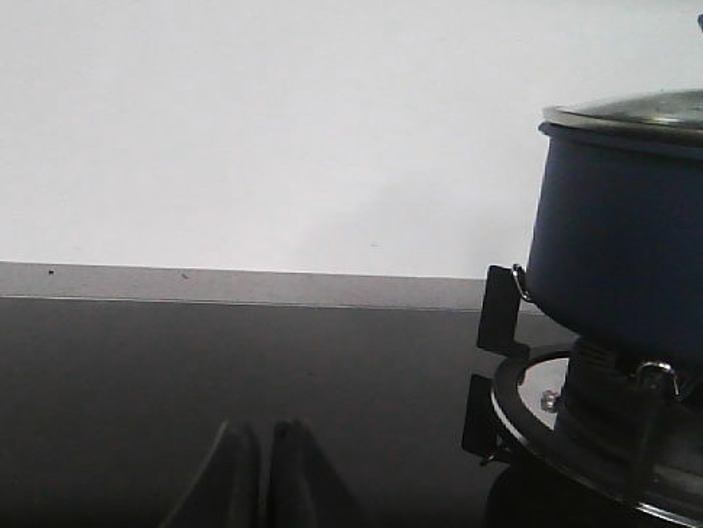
Relative to my fingers, the pot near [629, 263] is on my right.
To be level with the pot, the gripper must still advance 16.7cm.
